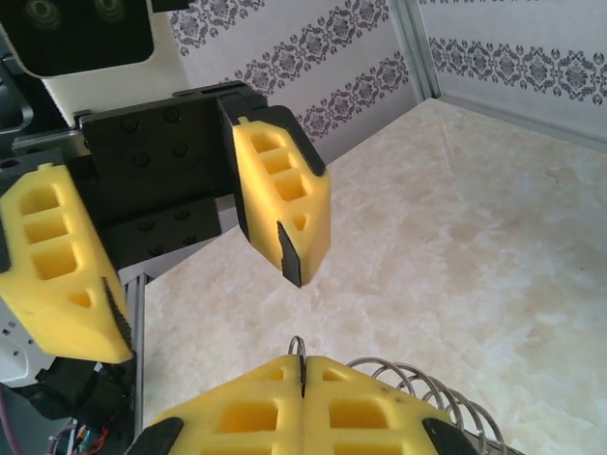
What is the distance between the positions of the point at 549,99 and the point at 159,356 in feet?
2.333

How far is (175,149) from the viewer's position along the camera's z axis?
6.14 inches

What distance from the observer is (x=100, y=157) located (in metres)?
0.144

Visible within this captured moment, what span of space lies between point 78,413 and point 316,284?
358 mm

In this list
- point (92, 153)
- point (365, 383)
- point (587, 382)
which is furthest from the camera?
point (587, 382)

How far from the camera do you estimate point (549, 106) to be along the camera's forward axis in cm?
56.8

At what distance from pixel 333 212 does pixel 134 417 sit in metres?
0.431

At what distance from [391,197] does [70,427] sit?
1.959 ft

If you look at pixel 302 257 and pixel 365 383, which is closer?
pixel 365 383

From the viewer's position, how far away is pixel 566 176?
18.95 inches

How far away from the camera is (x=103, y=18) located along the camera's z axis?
12.1cm

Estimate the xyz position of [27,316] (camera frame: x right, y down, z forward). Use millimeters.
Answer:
(-73, 24, 99)

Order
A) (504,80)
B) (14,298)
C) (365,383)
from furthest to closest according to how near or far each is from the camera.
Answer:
(504,80), (14,298), (365,383)

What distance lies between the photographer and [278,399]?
0.069 metres

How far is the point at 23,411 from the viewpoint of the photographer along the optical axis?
2.116ft

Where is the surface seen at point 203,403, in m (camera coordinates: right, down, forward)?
(-0.018, 0.032, 0.068)

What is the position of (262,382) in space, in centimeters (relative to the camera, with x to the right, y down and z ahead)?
(-0.8, 3.1, 7.6)

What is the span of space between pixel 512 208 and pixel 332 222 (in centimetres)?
26.9

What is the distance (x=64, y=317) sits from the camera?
0.096 m

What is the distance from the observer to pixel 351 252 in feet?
1.853

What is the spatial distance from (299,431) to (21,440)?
0.766m

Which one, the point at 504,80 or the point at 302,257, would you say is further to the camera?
the point at 504,80

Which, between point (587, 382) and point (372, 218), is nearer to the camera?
point (587, 382)
